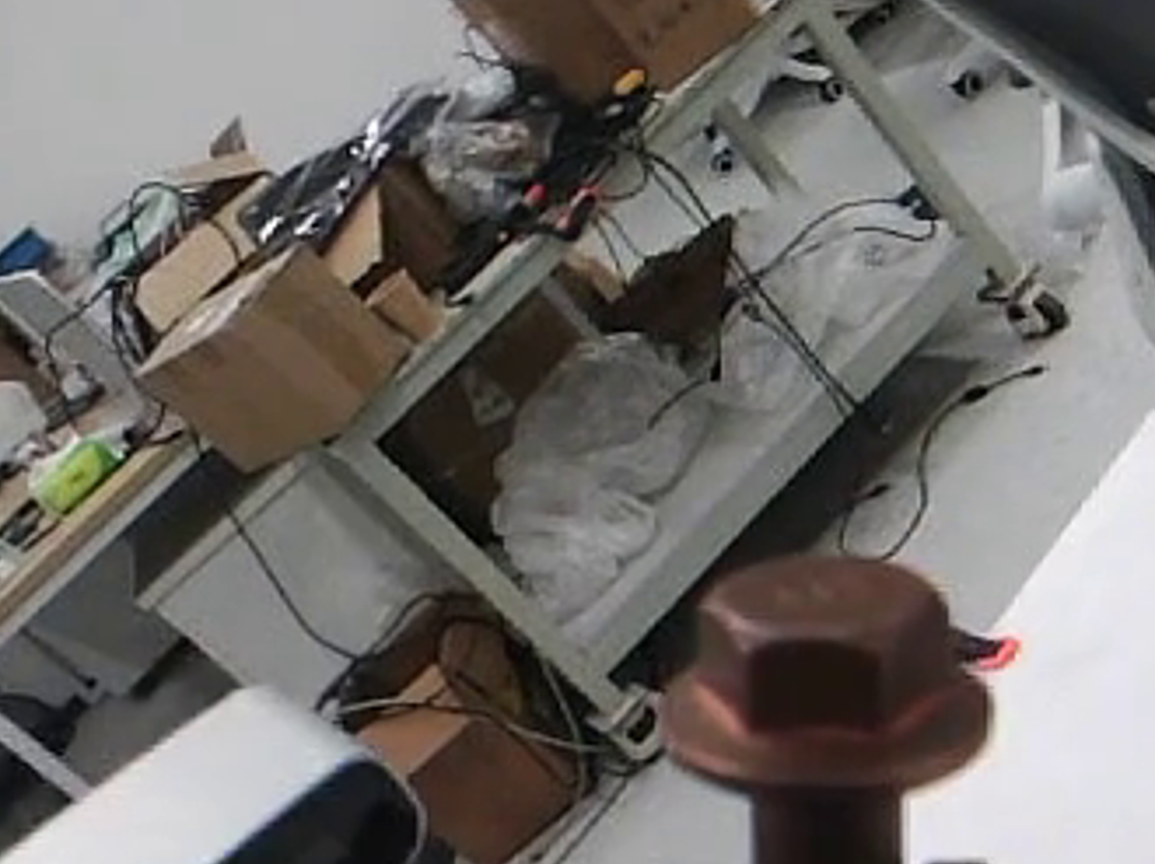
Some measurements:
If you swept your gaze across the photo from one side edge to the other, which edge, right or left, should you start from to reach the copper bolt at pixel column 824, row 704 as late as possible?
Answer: Left.
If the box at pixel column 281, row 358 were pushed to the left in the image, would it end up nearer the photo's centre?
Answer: No.
